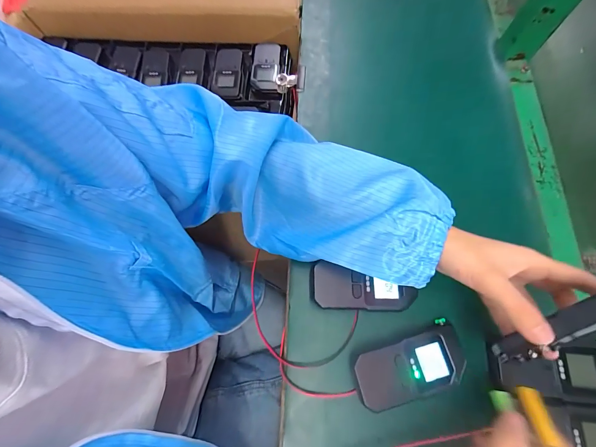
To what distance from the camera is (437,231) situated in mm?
264

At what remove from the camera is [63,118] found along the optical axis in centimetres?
17.6

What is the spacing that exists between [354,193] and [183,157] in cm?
17.1

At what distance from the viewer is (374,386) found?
28.1 centimetres

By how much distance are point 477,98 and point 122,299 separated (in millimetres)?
503

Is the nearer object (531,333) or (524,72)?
(531,333)

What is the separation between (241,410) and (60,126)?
411mm

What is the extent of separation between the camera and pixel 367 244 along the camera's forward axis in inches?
11.09

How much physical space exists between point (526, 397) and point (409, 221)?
7.10 inches

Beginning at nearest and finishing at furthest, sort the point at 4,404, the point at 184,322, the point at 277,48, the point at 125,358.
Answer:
the point at 4,404 → the point at 125,358 → the point at 184,322 → the point at 277,48

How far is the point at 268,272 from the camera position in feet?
1.953

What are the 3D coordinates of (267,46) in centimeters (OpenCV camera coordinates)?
(-6.0, -34.7, 56.9)

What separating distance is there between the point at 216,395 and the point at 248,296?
15.1cm

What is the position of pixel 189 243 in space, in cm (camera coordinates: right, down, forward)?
(-11.1, 2.0, 29.4)

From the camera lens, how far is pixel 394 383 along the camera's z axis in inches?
11.15

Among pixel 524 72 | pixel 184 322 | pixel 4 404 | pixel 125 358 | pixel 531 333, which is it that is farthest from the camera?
pixel 524 72

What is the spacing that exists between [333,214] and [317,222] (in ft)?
0.069

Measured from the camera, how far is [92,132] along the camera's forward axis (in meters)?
0.188

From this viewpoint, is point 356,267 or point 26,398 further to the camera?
point 356,267

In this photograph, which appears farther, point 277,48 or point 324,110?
point 277,48

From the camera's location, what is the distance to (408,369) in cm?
28.8

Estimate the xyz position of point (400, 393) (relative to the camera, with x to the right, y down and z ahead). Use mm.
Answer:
(99, 165, 281)

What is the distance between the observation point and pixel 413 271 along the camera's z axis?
0.906 feet
